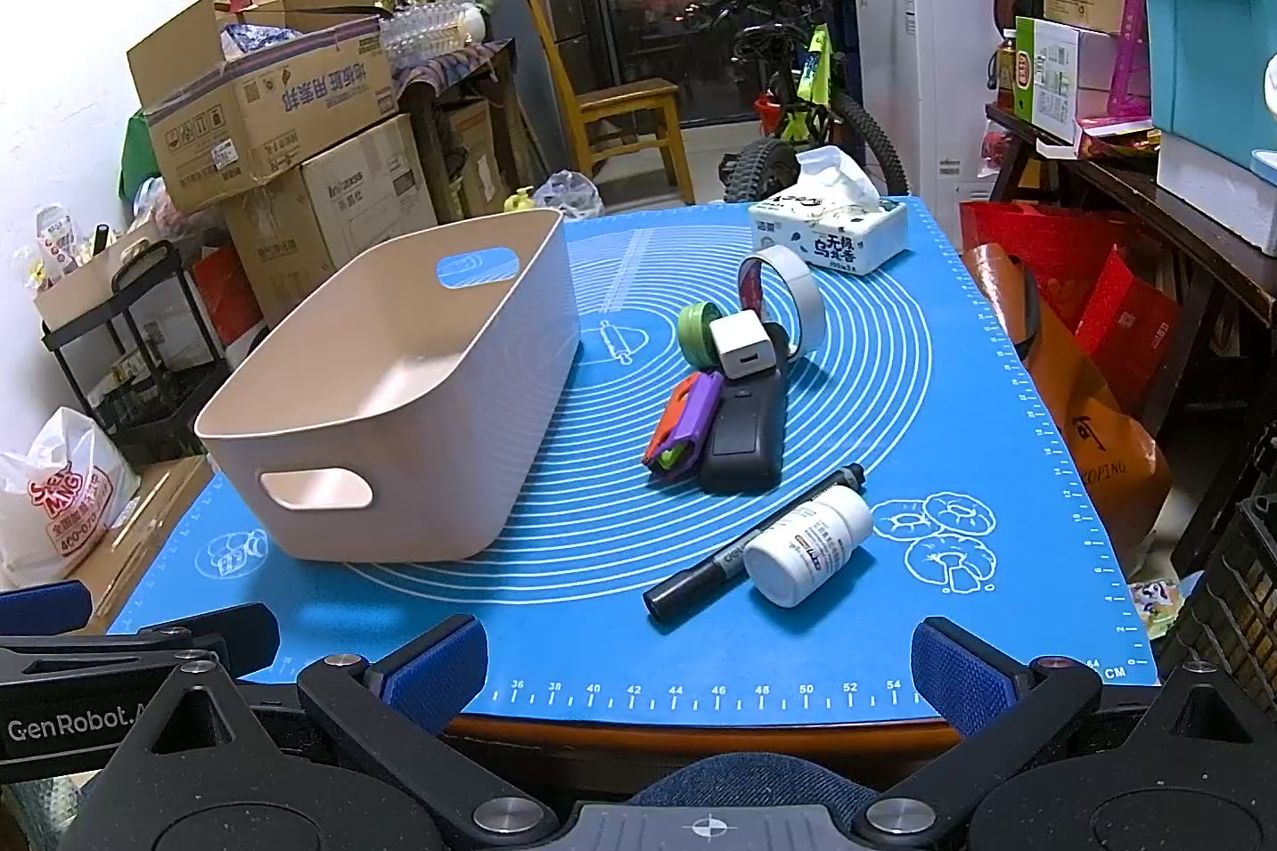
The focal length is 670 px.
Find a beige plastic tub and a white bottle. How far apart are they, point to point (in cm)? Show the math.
Beige plastic tub: pixel (383, 428), depth ≈ 29.8 cm
White bottle: pixel (809, 544), depth ≈ 31.0 cm
Difference in the image plane ≈ 21.3 cm
Depth difference = 31.0 - 29.8 = 1.2 cm
Total distance = sqrt(difference in the image plane^2 + depth difference^2) = sqrt(21.3^2 + 1.2^2) = 21.3 cm
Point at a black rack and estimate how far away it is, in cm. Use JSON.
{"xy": [151, 424], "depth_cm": 96.0}
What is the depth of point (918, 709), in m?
0.272
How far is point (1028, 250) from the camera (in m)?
1.089
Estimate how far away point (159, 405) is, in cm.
98.6
